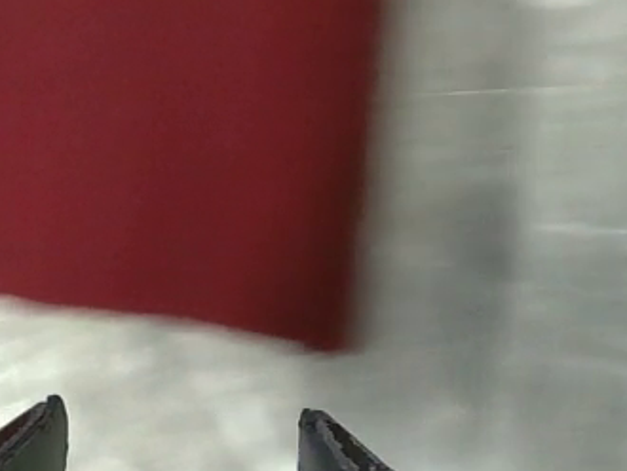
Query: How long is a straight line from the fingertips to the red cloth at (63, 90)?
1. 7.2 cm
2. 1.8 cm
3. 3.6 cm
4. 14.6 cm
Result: 4. 14.6 cm
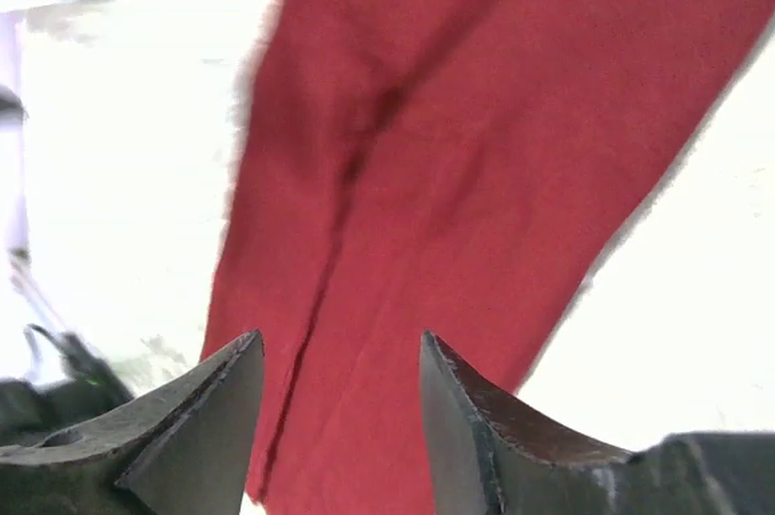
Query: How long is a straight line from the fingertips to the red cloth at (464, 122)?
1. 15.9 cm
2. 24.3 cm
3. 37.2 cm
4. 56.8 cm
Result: 1. 15.9 cm
